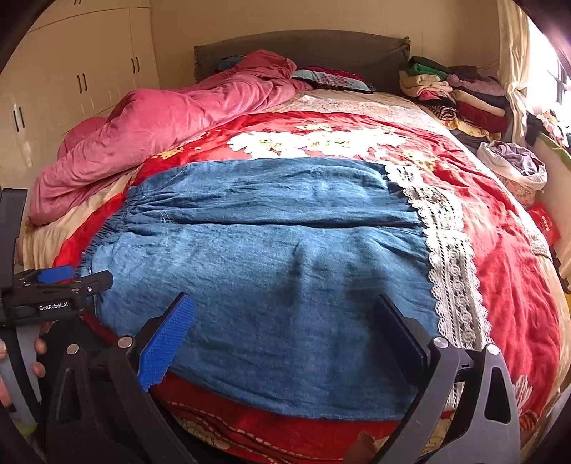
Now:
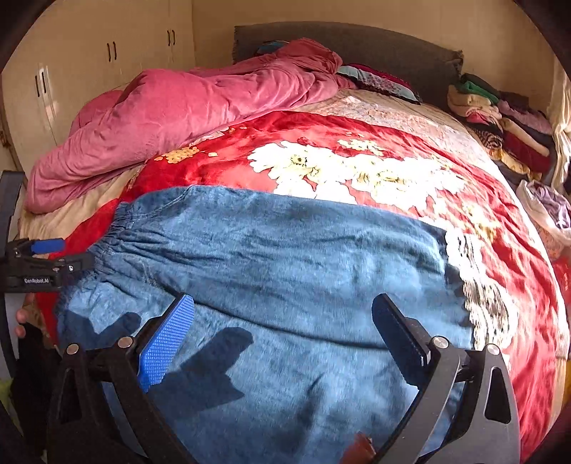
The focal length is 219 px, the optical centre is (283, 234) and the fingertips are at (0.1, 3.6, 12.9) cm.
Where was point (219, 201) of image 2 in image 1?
[211, 169]
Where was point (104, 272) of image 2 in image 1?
[125, 226]
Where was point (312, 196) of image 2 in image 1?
[277, 157]
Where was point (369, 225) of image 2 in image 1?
[320, 165]
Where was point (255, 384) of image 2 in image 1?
[253, 257]
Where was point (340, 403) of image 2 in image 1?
[319, 256]
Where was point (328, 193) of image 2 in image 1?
[289, 154]
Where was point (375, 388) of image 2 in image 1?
[344, 248]
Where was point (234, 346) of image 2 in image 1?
[235, 238]
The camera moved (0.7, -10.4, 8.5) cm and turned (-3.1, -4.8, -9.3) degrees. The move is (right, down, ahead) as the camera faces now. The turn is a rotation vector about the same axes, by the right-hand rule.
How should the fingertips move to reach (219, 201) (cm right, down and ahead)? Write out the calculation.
In image 1: (211, 169)
Lens distortion: too large to triangulate
Depth: about 25.9 cm
Right of the camera: about -7.9 cm
Down from the camera: about -4.1 cm
From the fingertips = (right, down, depth) - fingertips = (-7.9, -4.1, 25.9) - (0.1, 3.6, 12.9) = (-8.0, -7.7, 13.0) cm
Is that point where the fingertips would close? no
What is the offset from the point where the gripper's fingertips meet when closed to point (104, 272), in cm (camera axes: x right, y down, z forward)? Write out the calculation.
In image 1: (125, 226)
Lens distortion: too large to triangulate
Depth: about 18.7 cm
Right of the camera: about -20.8 cm
Down from the camera: about 4.3 cm
From the fingertips = (right, down, depth) - fingertips = (-20.8, 4.3, 18.7) - (0.1, 3.6, 12.9) = (-20.9, 0.7, 5.8) cm
Is that point where the fingertips would close? no
